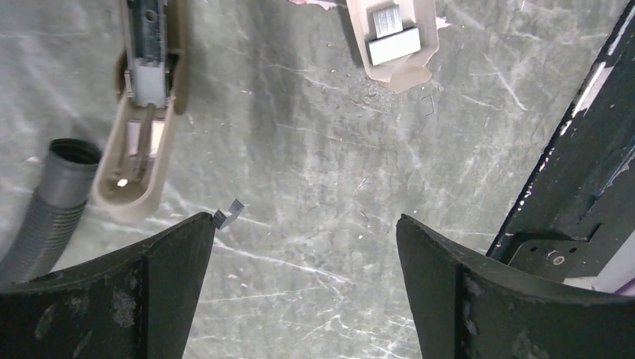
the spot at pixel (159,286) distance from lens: 98mm
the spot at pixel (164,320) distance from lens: 102mm
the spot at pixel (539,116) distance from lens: 212mm
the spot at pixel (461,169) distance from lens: 226mm
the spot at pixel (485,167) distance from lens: 229mm
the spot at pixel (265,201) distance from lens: 217mm
